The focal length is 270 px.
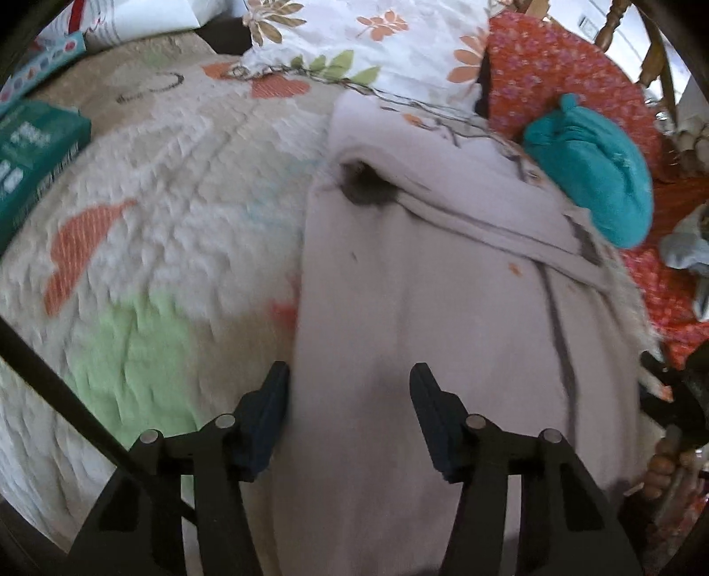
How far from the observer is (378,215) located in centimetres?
19.3

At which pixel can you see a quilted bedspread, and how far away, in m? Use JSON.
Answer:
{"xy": [146, 231], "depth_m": 0.133}

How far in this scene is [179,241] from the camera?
0.464ft

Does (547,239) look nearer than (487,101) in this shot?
Yes

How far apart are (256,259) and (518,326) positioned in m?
0.192

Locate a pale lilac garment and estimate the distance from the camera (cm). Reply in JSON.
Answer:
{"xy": [421, 284], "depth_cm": 17.3}

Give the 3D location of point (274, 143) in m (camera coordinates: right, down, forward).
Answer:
(-0.071, -0.144, 0.219)

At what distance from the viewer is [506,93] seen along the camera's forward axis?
1.257ft

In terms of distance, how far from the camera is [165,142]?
0.177m

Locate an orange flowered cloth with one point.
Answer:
(554,67)

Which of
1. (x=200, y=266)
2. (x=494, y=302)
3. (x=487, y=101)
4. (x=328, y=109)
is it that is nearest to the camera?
(x=200, y=266)

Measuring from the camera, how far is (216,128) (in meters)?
0.201

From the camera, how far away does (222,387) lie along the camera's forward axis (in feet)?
0.356

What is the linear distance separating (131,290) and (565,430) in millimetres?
307

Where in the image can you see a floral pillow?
(355, 49)

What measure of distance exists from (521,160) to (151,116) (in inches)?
21.97

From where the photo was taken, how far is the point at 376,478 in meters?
0.106

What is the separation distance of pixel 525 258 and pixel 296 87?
352 millimetres

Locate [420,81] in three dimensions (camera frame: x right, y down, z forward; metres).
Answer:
(0.110, -0.339, 0.319)

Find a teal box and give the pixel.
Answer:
(31, 151)

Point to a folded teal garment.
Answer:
(594, 173)

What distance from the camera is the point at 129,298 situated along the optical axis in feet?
0.361

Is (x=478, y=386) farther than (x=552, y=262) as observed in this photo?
No
